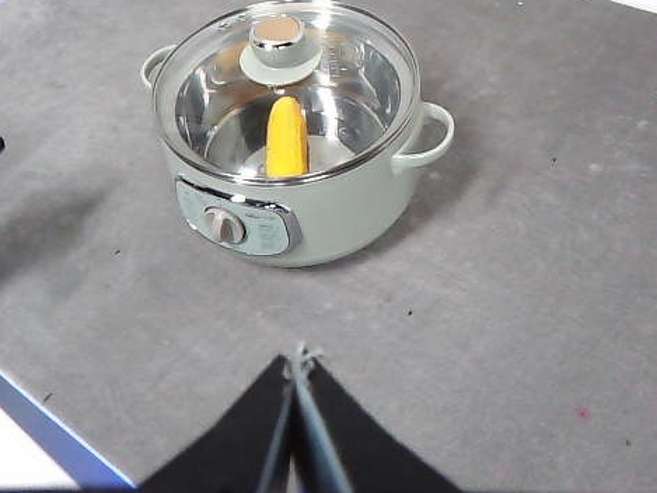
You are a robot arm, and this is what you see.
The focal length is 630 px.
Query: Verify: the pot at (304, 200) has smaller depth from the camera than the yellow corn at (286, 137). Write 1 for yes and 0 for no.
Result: 1
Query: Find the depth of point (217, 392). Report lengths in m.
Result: Around 0.538m.
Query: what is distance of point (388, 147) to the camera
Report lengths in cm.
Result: Around 51.6cm.
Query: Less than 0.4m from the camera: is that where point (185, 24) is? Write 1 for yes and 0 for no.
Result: 0
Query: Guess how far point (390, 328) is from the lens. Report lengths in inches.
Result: Around 22.2in.
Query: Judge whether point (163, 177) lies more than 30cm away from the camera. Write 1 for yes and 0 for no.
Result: 1
